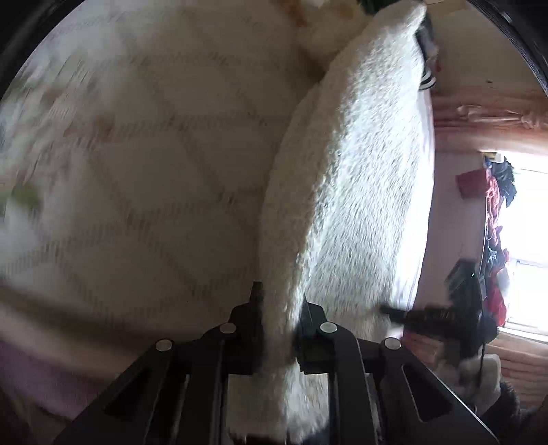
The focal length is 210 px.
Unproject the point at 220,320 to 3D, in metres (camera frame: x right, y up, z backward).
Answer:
(-0.041, -0.069, -0.142)

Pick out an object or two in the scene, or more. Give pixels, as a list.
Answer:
- white fluffy garment [349,178]

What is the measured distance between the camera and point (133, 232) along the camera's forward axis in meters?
0.107

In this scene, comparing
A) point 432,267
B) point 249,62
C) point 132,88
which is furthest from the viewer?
point 432,267

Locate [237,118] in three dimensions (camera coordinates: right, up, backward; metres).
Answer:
(-0.028, 0.078, -0.134)

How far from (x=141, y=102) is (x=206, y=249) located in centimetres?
11.0

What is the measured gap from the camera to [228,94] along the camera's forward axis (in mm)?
127

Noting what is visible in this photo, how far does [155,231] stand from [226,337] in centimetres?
8.1

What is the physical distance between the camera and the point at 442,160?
3.247ft

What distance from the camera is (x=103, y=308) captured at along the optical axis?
0.096 meters

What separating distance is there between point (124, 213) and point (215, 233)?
6.2 centimetres

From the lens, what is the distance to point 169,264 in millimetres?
120

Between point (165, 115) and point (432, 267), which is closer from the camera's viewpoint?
point (165, 115)

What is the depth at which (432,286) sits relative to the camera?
940 mm

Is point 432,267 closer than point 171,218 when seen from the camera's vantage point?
No

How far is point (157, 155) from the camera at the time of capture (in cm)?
10.9

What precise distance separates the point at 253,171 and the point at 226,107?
0.171 feet

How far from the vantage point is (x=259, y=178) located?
0.485 ft
